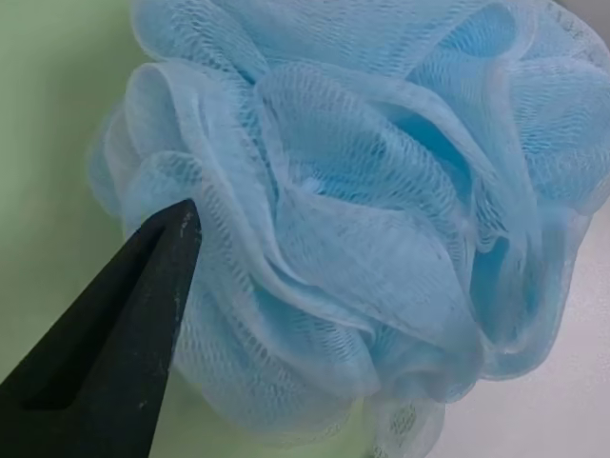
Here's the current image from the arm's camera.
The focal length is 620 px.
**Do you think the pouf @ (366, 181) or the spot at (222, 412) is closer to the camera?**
The pouf @ (366, 181) is closer.

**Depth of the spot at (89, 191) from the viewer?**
Roughly 21.4 cm from the viewpoint.

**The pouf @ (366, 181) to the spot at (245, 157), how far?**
~2.5 cm

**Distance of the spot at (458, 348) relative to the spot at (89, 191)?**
That's roughly 14.0 cm.

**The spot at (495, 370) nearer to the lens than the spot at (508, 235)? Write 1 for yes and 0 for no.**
0

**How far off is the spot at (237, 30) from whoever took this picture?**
Approximately 13.1 cm.

